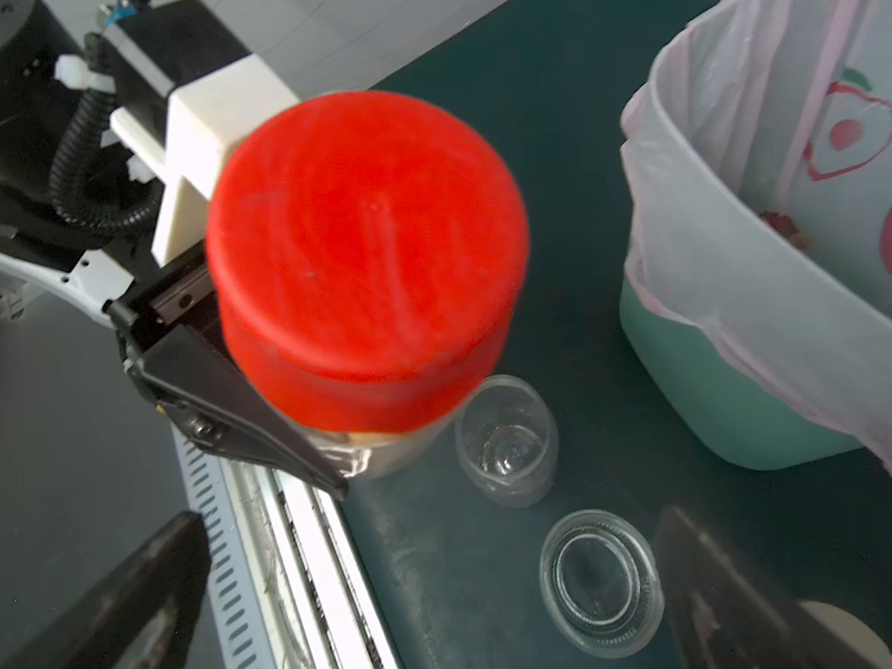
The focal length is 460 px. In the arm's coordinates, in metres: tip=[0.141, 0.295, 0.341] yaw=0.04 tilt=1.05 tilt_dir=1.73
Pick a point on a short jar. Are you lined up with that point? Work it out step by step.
Short jar: pixel (601, 581)
Spot straight below the gripper: (512, 582)
Offset right in the picture: about 0.068 m
Offset up in the picture: about 0.001 m
Picture right, in the arm's axes = (cos(yaw), sin(yaw)) = (cos(0.04), sin(0.04)) = (0.999, 0.040)
Picture up, in the arm's axes = (-sin(yaw), cos(yaw)) = (-0.040, 0.999)
Move = offset right * picture right + offset up * picture up = 0.068 * (0.999, 0.040) + 0.001 * (-0.040, 0.999) = (0.068, 0.004) m
New position = tip + move = (0.141, 0.295) + (0.068, 0.004) = (0.209, 0.299) m
Length of the move = sqrt(0.068^2 + 0.004^2) = 0.068 m
Lined up (within 0.02 m)? 0.068 >= 0.02, so no
